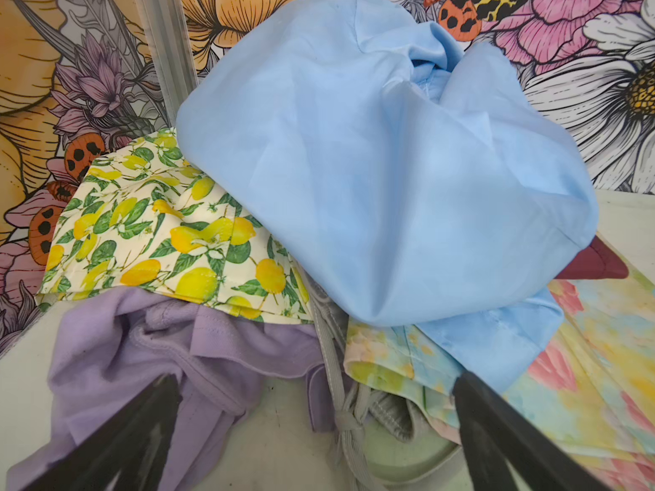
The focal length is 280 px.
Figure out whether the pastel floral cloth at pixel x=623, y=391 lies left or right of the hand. Right
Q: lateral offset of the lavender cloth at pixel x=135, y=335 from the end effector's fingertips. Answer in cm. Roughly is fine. 10 cm left
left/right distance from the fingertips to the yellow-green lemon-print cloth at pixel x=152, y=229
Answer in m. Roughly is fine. 0.11 m left
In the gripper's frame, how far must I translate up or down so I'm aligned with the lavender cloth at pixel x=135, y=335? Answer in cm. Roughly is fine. 4 cm down
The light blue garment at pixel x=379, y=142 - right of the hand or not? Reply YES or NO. YES
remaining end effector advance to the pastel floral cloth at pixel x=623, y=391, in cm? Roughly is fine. 5 cm
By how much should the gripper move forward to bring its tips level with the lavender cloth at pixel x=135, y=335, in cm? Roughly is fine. 6 cm
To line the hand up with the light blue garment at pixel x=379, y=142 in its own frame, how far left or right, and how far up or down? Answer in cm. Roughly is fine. 5 cm right; 5 cm up
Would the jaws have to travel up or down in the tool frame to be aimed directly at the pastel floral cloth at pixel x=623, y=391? Down
